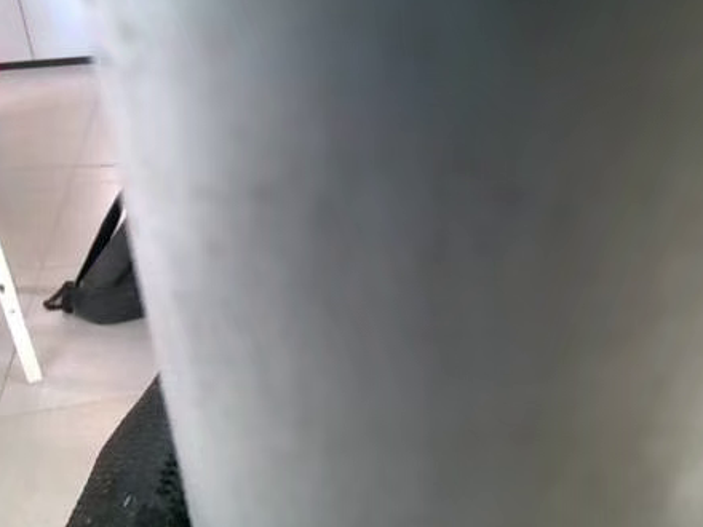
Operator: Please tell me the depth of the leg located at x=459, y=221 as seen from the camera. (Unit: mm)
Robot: Depth: 48 mm.
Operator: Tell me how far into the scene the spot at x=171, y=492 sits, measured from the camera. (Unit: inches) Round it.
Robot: That's 3 in.
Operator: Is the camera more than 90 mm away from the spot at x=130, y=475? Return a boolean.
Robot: False
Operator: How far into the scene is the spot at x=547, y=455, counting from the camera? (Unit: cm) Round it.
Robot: The spot at x=547, y=455 sits about 6 cm away.
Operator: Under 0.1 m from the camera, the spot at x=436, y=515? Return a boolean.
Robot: True
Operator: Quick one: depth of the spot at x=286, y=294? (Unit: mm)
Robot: Maybe 53 mm.
